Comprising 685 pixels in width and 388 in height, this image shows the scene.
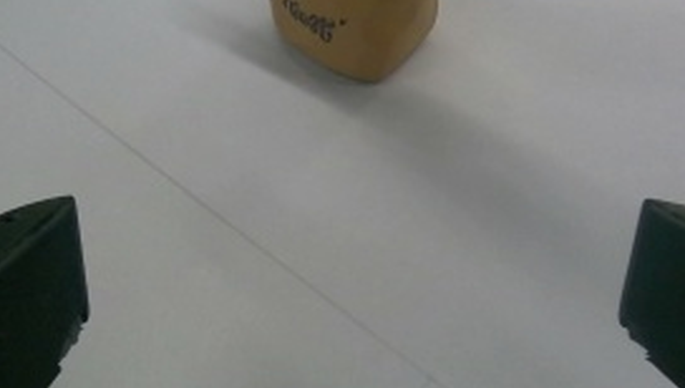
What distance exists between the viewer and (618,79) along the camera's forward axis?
276 millimetres

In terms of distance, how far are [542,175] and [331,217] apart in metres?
0.10

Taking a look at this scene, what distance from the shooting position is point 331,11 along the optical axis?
0.24 m

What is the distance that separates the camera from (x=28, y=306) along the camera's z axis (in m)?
0.07

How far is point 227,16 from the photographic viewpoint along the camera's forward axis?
30.6 centimetres

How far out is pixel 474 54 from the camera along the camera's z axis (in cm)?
28.7

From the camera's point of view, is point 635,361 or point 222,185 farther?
point 222,185

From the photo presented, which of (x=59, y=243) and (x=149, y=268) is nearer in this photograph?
(x=59, y=243)

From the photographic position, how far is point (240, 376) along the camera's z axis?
0.663 feet

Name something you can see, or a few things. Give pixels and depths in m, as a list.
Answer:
- pouch [353,6]: 0.235 m

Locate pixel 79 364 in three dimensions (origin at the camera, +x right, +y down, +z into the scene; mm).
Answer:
(-101, 65, 204)

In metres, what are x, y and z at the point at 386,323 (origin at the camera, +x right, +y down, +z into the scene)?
(0.016, 0.050, 0.213)

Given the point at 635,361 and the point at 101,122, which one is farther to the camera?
the point at 101,122

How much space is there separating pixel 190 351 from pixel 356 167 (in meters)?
0.11

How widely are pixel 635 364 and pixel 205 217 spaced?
0.18m

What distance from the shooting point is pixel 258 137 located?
0.855 ft

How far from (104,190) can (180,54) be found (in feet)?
0.29

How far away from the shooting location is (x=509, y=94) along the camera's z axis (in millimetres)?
272
